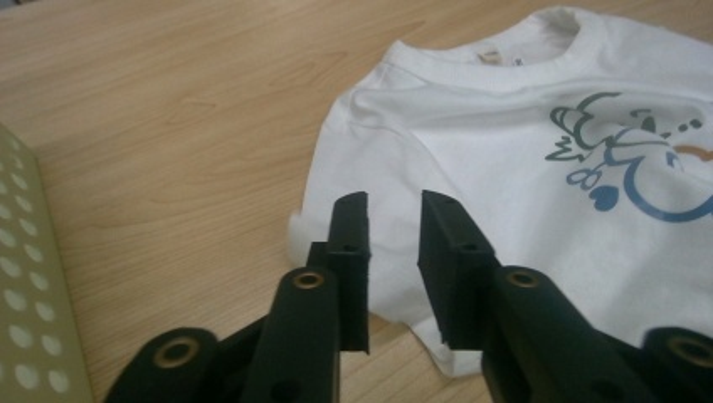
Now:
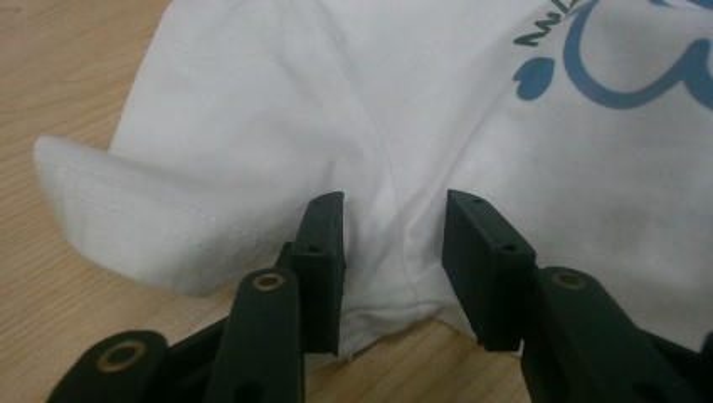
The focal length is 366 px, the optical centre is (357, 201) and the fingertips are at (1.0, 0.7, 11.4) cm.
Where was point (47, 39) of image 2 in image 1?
[232, 128]
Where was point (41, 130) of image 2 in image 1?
[229, 189]
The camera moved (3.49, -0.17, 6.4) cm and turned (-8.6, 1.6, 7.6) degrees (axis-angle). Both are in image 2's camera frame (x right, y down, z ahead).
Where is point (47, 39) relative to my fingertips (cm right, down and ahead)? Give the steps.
Same point in image 1: (232, 128)
Lens distortion: small
Corrected for the turn = (232, 128) rotated by (8.6, -1.6, -7.6) degrees = (203, 87)
Shift in x = 203 - 47 = 156 px
Pixels from centre = 203 - 357 = -154 px
Depth = (focal length * move right - pixels from centre * move ahead) / shift = (366 * 3.49 - (-154) * 6.4) / 156 = (1277.34 - (-985.6)) / 156 = 2262.94 / 156 = 14.5 cm
Right of the camera: about -12.4 cm
Down from the camera: about -6.6 cm
Offset = (right, down, depth) - fingertips = (-12.4, -6.6, 14.5) - (1.0, 0.7, 11.4) = (-13.4, -7.3, 3.1) cm
Between the fingers? no
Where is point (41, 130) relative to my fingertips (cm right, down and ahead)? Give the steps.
Same point in image 1: (229, 189)
Lens distortion: small
Corrected for the turn = (229, 189) rotated by (8.6, -1.6, -7.6) degrees = (212, 151)
Shift in x = 212 - 41 = 171 px
Pixels from centre = 212 - 357 = -145 px
Depth = (focal length * move right - pixels from centre * move ahead) / shift = (366 * 3.49 - (-145) * 6.4) / 171 = (1277.34 - (-928)) / 171 = 2205.34 / 171 = 12.9 cm
Right of the camera: about -11.3 cm
Down from the camera: about -2.6 cm
Offset = (right, down, depth) - fingertips = (-11.3, -2.6, 12.9) - (1.0, 0.7, 11.4) = (-12.3, -3.3, 1.5) cm
Between the fingers? no
